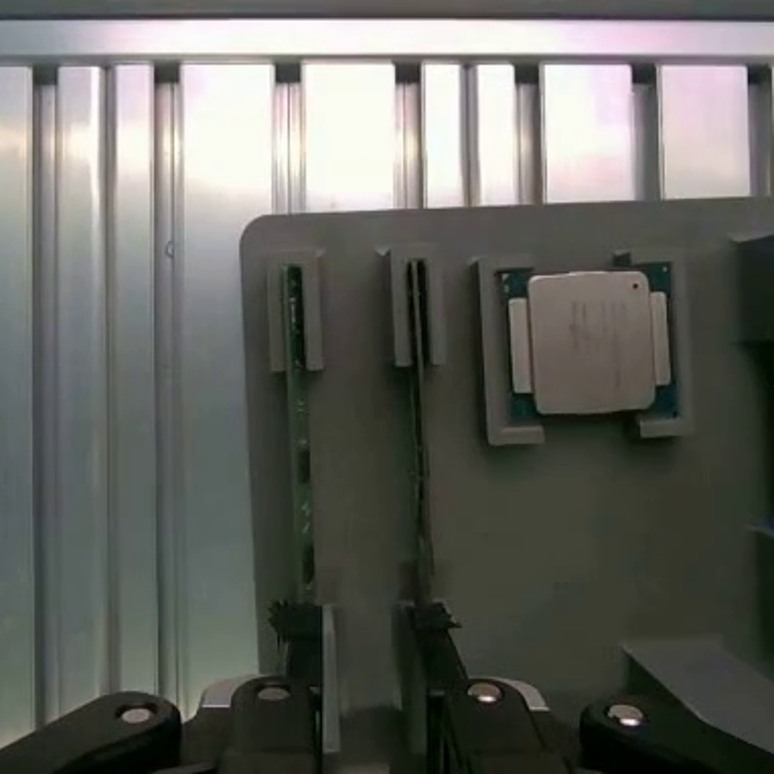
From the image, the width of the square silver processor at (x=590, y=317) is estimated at 37 millimetres.
